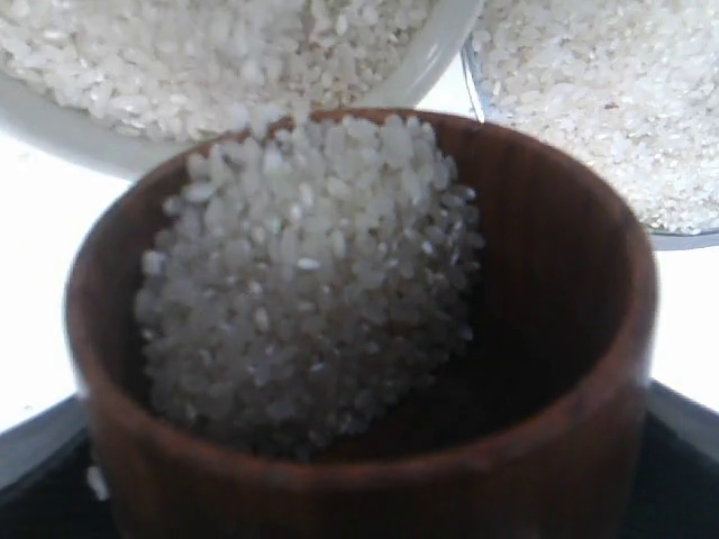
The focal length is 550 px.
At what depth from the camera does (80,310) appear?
7.3 centimetres

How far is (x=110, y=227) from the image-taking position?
0.277 feet

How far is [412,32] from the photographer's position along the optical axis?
12.9 centimetres

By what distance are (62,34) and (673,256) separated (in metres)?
0.27

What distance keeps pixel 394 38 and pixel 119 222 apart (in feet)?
0.25

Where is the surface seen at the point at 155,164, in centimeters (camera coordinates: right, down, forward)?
(-4.8, -2.0, 13.2)

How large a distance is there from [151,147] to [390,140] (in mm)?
63

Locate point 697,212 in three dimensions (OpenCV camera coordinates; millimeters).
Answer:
(125, -13, 207)

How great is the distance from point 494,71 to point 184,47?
0.08 meters

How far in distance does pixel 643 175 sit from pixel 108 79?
164 millimetres

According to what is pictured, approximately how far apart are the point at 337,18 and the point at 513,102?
59 mm

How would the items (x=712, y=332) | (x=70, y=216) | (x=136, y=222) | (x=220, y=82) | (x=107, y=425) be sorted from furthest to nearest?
1. (x=712, y=332)
2. (x=70, y=216)
3. (x=220, y=82)
4. (x=136, y=222)
5. (x=107, y=425)

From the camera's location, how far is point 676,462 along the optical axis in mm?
73

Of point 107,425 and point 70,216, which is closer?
point 107,425

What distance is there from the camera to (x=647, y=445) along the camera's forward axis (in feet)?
0.26

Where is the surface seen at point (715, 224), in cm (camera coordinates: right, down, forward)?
(13.6, -0.9, 21.3)

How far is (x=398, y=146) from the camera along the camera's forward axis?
0.336ft

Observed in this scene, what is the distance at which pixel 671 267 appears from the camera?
0.914ft

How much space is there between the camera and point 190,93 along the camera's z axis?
0.13 meters

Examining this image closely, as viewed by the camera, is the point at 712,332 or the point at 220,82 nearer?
the point at 220,82

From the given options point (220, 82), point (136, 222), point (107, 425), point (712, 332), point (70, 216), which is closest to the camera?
point (107, 425)

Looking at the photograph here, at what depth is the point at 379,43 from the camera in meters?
0.13
